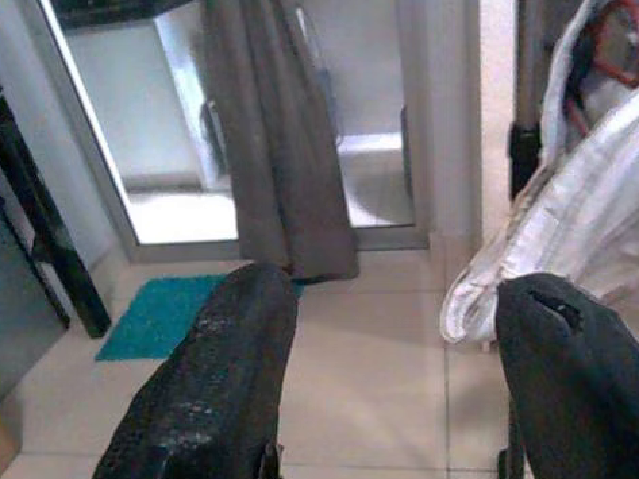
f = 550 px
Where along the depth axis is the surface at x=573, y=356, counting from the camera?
71 mm
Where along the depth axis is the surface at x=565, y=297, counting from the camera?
81 mm
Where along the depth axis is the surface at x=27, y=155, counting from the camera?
1293 mm
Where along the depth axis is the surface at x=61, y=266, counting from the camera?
1408 mm
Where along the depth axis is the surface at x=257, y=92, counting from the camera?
1233 mm
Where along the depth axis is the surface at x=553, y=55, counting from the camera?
449 mm
